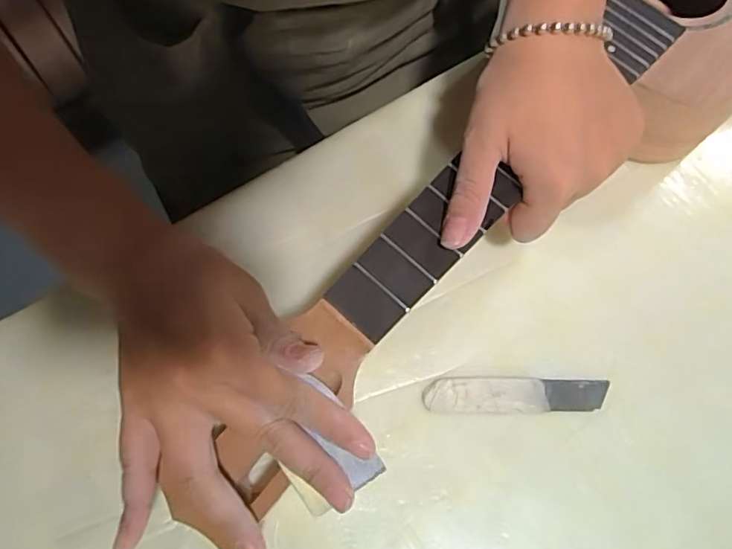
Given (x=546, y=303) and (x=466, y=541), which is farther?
(x=546, y=303)

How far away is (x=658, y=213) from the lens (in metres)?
0.346

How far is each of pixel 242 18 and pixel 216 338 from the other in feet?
0.706

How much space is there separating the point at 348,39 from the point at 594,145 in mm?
191

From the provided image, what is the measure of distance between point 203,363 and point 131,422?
0.177ft

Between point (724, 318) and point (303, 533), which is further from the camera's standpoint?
point (724, 318)

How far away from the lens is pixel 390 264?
260 mm

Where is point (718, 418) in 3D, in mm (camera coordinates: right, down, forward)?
(199, 81, 302)

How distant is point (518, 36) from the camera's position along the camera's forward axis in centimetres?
25.6

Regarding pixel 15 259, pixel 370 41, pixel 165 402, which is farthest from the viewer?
pixel 15 259

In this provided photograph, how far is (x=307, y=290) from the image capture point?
323 millimetres

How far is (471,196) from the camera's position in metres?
0.255

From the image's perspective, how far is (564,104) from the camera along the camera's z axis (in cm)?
25.6

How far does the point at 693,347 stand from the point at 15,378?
1.280 ft

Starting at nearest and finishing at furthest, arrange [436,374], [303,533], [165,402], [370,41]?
[165,402] → [303,533] → [436,374] → [370,41]

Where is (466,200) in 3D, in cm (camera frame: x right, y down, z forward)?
(4.8, -3.5, 25.6)

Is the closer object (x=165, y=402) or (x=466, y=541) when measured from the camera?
(x=165, y=402)

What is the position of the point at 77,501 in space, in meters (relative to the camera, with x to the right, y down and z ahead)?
(-0.149, 0.117, 0.277)

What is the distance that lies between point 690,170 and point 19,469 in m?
0.442

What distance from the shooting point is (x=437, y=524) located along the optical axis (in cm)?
27.6

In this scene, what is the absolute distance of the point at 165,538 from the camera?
10.72 inches

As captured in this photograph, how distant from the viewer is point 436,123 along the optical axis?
0.367 meters

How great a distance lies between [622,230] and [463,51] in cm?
22.1
